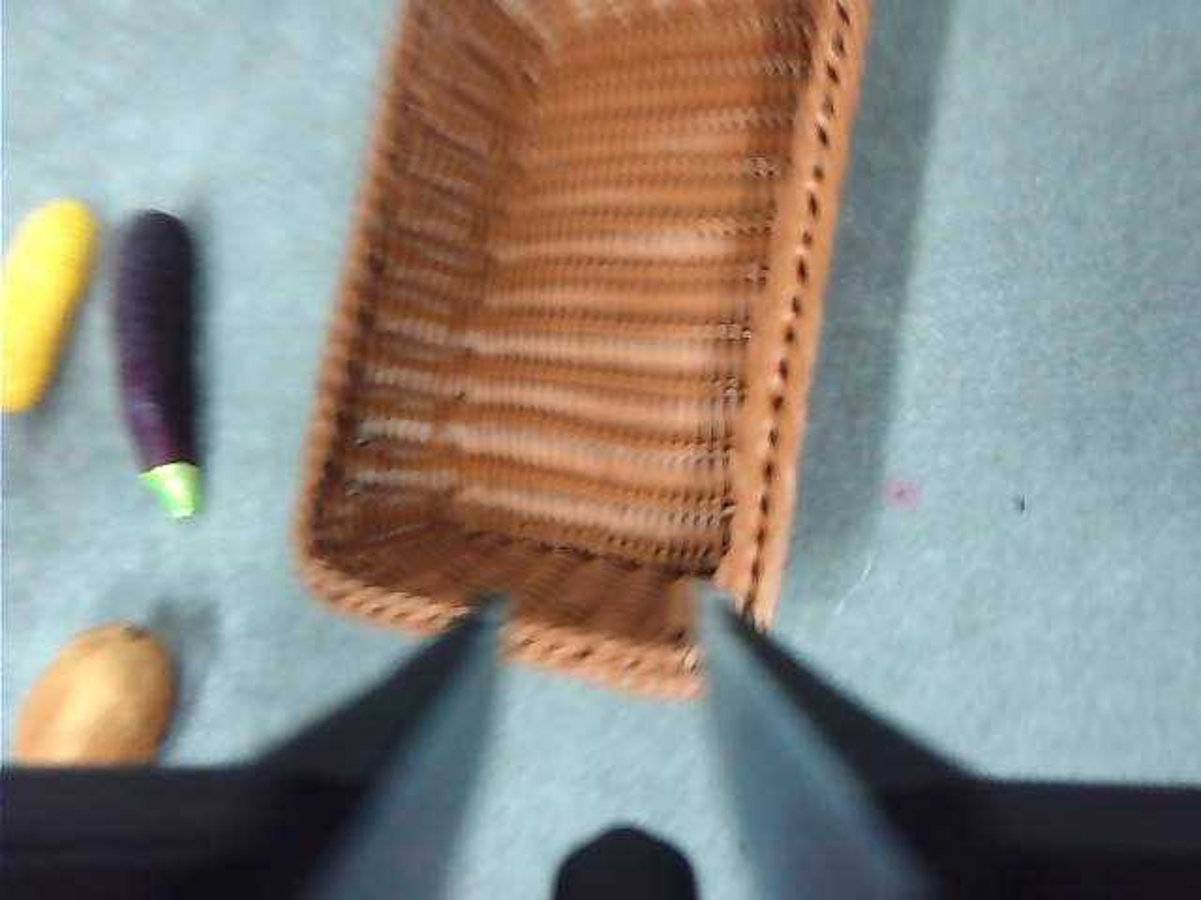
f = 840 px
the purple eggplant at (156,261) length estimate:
15.3 centimetres
